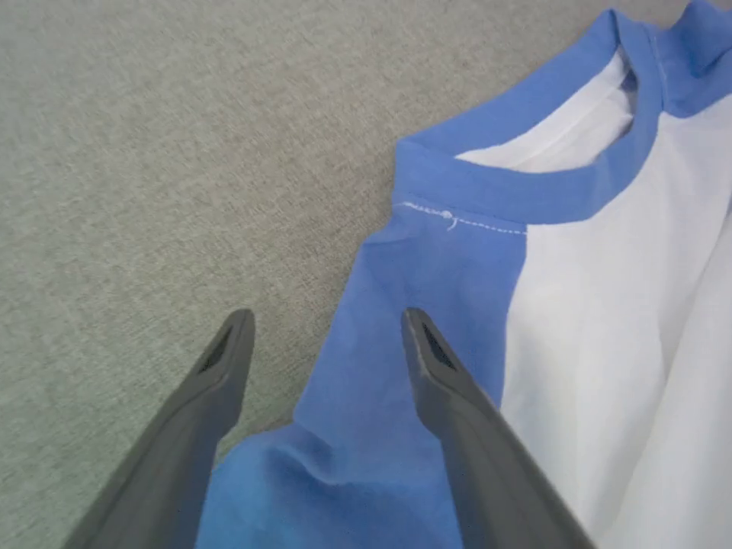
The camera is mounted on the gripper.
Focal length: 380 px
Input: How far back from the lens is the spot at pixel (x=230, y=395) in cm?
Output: 8.1 centimeters.
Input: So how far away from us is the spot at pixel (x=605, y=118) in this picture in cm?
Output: 16.1 centimeters.
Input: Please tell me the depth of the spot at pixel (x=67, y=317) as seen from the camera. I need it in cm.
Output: 11.0 centimeters.
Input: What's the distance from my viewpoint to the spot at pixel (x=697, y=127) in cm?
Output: 16.4 centimeters.
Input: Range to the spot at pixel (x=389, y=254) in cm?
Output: 12.6 centimeters.
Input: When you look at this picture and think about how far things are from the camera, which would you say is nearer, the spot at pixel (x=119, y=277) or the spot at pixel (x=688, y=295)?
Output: The spot at pixel (x=119, y=277).
